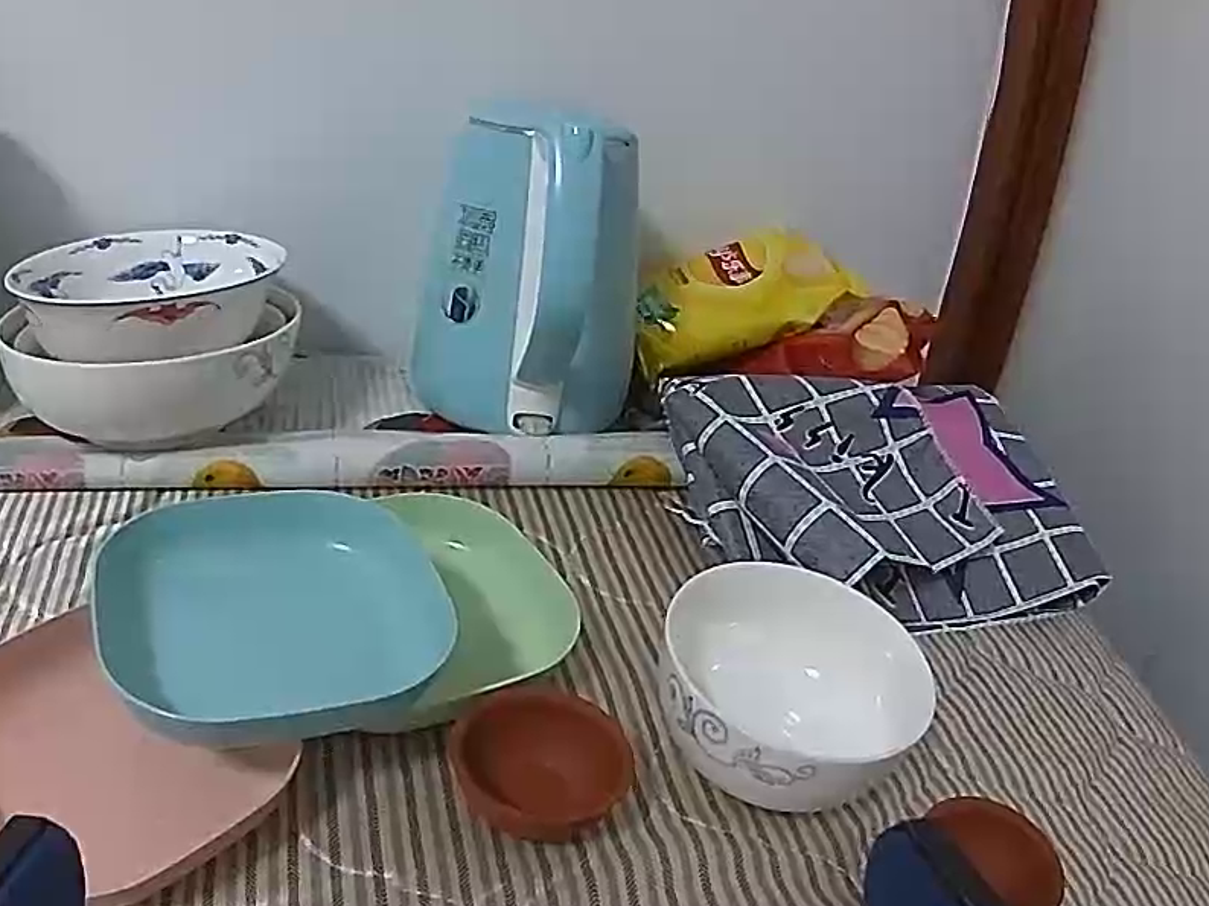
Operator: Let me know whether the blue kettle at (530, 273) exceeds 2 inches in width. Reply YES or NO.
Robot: YES.
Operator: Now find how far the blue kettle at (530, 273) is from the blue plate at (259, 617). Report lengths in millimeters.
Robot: Around 260 millimeters.
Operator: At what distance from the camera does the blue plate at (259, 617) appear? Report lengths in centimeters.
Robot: Around 39.3 centimeters.
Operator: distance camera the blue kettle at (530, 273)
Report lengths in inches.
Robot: Around 20.5 inches.
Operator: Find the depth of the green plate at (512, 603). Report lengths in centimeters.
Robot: Around 45.8 centimeters.
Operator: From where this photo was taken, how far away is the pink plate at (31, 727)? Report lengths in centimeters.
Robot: Around 36.2 centimeters.
